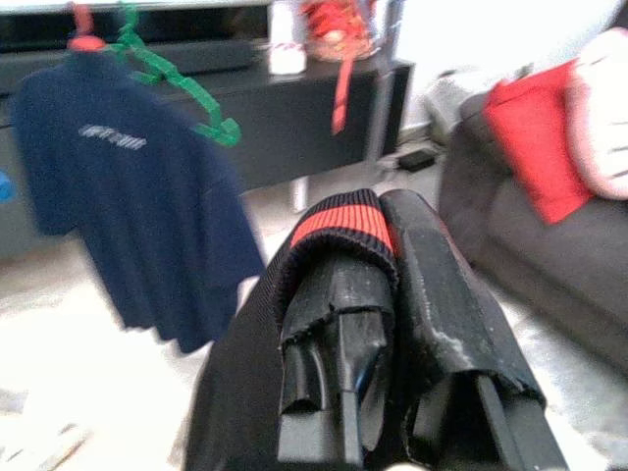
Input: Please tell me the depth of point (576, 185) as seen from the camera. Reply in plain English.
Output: Along the camera's viewing axis, point (576, 185) is 89cm out.
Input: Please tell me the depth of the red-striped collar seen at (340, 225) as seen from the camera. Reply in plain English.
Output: Along the camera's viewing axis, the red-striped collar seen at (340, 225) is 7cm out.
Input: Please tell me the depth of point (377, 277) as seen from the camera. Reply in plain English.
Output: Along the camera's viewing axis, point (377, 277) is 6cm out.
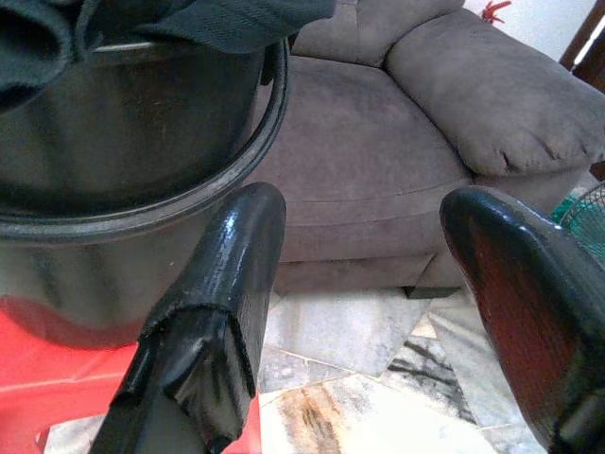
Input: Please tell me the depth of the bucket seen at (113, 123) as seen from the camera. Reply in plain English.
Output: Along the camera's viewing axis, the bucket seen at (113, 123) is 17cm out.
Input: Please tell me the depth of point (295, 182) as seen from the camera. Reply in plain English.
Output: Along the camera's viewing axis, point (295, 182) is 64cm out.
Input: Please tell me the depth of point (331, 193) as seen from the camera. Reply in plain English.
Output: Along the camera's viewing axis, point (331, 193) is 65cm out.
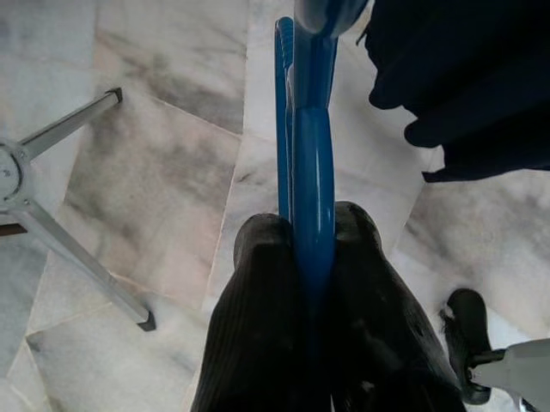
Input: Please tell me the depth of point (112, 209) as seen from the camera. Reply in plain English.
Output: Along the camera's viewing axis, point (112, 209) is 68cm out.
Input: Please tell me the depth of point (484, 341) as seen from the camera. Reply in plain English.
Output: Along the camera's viewing axis, point (484, 341) is 61cm out.
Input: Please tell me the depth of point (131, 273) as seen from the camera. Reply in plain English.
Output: Along the camera's viewing axis, point (131, 273) is 66cm out.
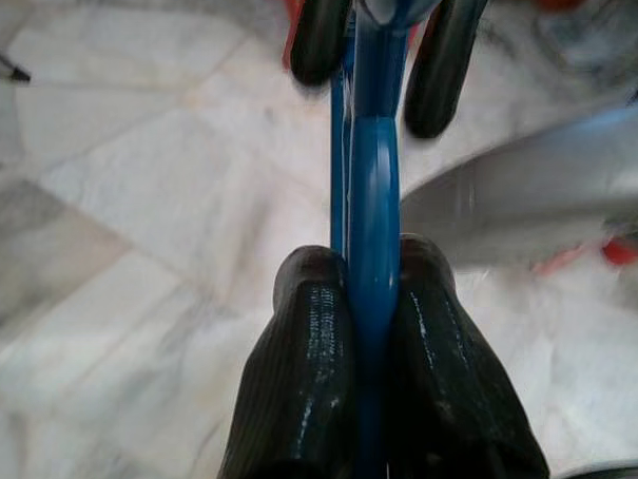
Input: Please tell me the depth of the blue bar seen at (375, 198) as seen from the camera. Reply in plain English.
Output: Along the camera's viewing axis, the blue bar seen at (375, 198) is 7cm out.
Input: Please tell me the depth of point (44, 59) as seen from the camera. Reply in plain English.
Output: Along the camera's viewing axis, point (44, 59) is 93cm out.
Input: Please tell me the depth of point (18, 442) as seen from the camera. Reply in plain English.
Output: Along the camera's viewing axis, point (18, 442) is 65cm out.
